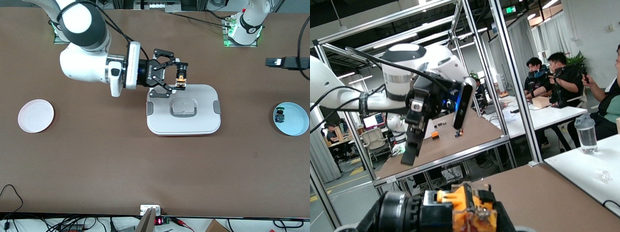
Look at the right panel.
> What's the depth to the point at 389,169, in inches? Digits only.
83.9
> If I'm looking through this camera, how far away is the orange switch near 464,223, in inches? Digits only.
4.8
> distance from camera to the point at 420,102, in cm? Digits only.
42.9
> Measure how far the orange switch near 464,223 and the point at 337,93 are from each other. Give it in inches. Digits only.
18.4
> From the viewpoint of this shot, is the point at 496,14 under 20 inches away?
no
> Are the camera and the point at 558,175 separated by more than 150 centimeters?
no
